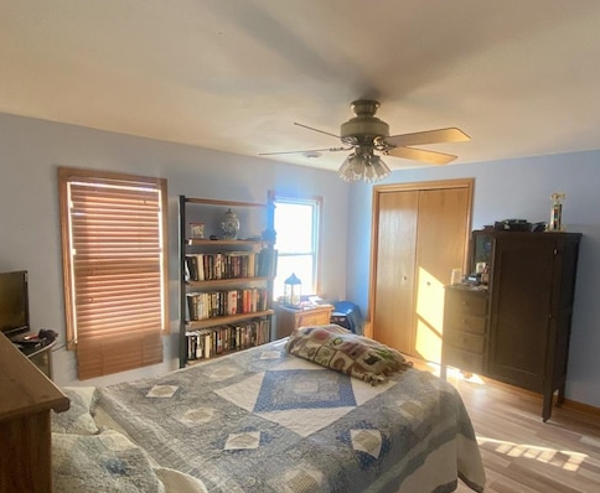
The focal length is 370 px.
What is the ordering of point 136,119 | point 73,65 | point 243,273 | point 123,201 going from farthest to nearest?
point 243,273 → point 123,201 → point 136,119 → point 73,65

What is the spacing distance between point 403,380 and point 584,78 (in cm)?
172

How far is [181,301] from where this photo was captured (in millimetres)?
3188

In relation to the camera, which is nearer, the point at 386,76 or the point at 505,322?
the point at 386,76

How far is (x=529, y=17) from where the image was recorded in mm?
1239

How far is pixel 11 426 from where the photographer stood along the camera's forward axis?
59 centimetres

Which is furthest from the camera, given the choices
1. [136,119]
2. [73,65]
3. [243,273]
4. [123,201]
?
[243,273]

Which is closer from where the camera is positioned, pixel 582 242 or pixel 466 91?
pixel 466 91

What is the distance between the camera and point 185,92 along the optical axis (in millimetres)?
1976

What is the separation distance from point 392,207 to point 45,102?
353cm

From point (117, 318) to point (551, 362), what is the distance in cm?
347

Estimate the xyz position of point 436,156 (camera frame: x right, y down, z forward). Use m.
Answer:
(0.83, -0.55, 2.26)

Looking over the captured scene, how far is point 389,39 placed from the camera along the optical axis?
54.9 inches

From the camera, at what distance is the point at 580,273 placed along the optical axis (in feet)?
10.5

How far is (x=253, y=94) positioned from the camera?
199 cm

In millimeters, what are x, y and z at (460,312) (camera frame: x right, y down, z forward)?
(1479, 610, 3441)

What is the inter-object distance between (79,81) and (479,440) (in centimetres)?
347

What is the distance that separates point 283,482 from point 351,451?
0.33 metres

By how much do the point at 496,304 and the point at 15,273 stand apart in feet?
11.9

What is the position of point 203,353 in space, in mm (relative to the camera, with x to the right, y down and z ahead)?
(-873, 968, 3340)

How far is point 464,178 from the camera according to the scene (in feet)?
12.7

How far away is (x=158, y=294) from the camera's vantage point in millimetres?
3218
